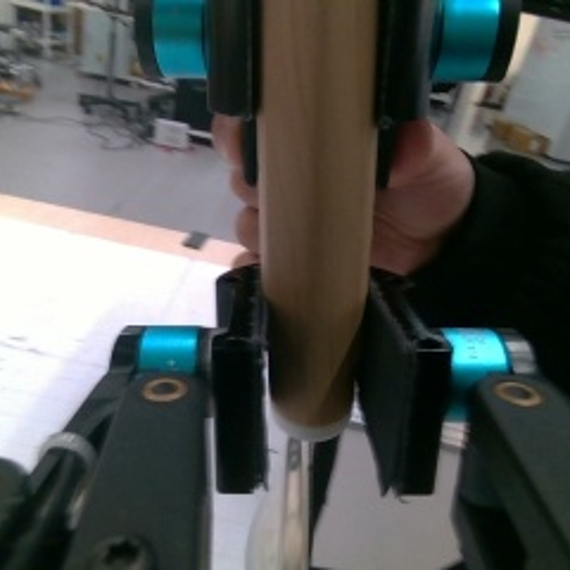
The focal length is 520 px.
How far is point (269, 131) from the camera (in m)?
0.078
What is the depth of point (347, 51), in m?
0.072
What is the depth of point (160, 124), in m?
3.123
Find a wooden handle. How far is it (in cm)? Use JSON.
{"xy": [319, 32], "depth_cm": 7.1}
